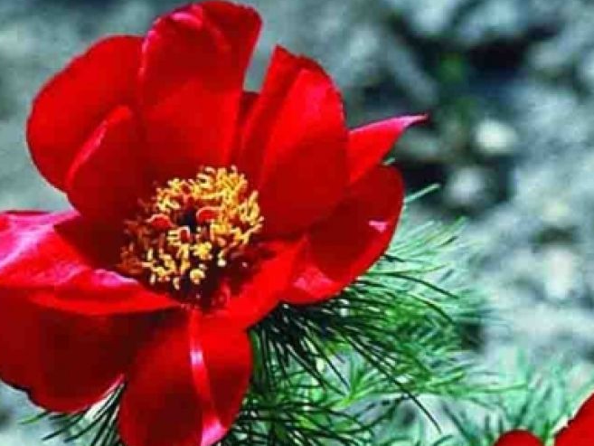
### Can you tell how far the red petal at pixel <50, 262> is from the camera?
Maybe 40.6 cm.

### Report the depth value at the red flower at pixel <178, 226>.
Its depth is about 41.7 cm.

### Please tell me the depth of the flower center at pixel <191, 232> as seen from the camera.
41.7 cm, roughly.

### What's the z-distance of pixel <329, 230> from the camera?
Somewhere near 41.2 cm.

### Q: distance between the red petal at pixel <50, 262> and pixel <262, 384>?
I get 4.2 cm.

### Checking: how far is pixel <363, 326> from my camera right now?
42.5 cm from the camera.

### From the camera, how far is pixel <262, 384>?
Pixel <262, 384> sits about 42.3 cm away.

